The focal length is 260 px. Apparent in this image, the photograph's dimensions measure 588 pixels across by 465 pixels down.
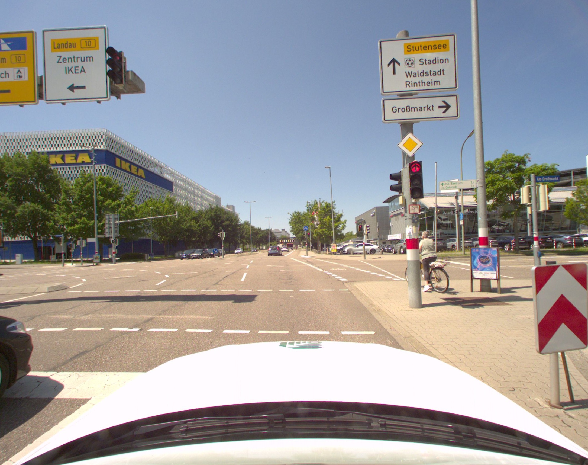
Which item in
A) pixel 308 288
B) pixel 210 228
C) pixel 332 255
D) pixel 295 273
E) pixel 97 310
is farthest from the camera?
pixel 210 228

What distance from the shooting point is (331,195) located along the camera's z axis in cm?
3037

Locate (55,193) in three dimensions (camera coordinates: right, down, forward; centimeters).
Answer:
(-4275, -674, 4813)

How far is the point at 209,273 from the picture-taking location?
14323 mm

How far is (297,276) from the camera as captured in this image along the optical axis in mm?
11966

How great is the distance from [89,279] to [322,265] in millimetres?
12998

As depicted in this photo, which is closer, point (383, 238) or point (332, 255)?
point (332, 255)

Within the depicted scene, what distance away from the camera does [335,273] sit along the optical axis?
12447 millimetres

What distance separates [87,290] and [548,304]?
13.6m

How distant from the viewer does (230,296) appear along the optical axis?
752cm

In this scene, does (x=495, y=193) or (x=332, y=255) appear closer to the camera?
(x=495, y=193)

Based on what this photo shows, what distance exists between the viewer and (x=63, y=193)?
4389 cm

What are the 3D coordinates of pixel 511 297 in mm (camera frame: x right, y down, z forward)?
(5521, 1637, 6518)

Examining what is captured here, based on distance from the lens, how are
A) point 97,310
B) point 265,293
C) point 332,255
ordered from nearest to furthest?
point 97,310 < point 265,293 < point 332,255

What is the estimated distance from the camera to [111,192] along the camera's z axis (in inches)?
1853

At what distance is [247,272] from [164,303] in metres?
7.11

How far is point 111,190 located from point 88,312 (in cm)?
5059

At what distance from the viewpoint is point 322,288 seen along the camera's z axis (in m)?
8.62

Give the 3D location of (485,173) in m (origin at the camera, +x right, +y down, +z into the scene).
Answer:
(15.96, -4.82, 21.75)

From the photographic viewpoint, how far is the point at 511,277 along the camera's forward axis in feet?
31.6

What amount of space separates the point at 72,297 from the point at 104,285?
2881 millimetres

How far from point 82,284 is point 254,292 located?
8296 millimetres

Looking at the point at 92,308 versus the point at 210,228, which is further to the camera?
the point at 210,228
